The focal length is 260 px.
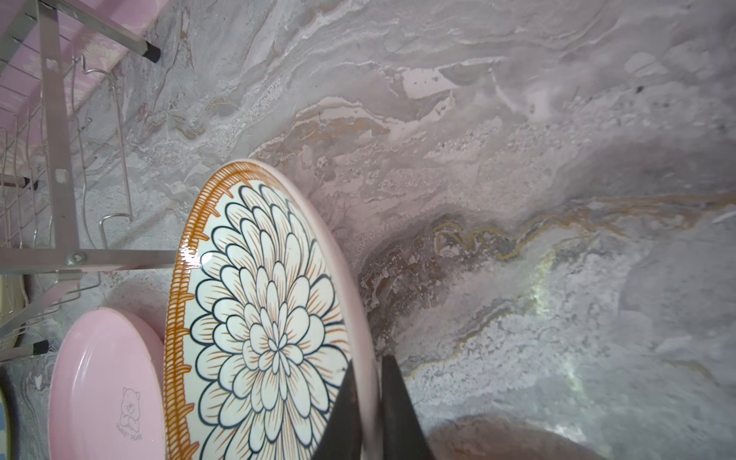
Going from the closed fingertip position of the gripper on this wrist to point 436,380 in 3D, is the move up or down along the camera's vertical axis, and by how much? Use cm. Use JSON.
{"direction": "down", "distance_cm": 3.9}

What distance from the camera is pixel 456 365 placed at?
155mm

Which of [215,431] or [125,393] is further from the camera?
[125,393]

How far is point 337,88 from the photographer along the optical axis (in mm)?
200

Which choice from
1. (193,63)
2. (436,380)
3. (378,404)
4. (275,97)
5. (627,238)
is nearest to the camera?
(378,404)

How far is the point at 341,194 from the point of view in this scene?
0.192m

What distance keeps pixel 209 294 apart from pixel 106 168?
271 millimetres

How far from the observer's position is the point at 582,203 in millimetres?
137

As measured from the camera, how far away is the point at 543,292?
141 millimetres

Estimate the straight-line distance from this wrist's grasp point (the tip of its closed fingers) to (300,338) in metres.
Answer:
0.063

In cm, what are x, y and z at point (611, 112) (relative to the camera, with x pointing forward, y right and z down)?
(13.5, 12.6, -5.5)

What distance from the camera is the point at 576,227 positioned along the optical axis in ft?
0.449

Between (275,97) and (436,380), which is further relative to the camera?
(275,97)

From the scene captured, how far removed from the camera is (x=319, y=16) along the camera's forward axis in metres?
0.211

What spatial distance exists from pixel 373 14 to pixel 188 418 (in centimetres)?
30.3

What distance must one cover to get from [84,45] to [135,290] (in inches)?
12.08

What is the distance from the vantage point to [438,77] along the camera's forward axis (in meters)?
0.170

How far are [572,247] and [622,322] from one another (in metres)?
0.039

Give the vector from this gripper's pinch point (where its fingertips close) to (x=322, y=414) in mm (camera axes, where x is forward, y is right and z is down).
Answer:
(32, -22, 37)

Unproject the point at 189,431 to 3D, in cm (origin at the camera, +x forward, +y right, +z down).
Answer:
(17.7, -12.4, 13.4)

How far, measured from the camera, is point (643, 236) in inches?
4.99

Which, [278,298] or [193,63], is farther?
[193,63]

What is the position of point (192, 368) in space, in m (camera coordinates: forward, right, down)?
(0.191, -0.132, 0.100)

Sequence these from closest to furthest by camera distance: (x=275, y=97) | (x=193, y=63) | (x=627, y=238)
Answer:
(x=627, y=238)
(x=275, y=97)
(x=193, y=63)

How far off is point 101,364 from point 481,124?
0.436 m

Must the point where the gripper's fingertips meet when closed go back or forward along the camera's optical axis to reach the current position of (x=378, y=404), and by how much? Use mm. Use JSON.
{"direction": "back", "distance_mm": 24}

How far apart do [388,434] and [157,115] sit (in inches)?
14.48
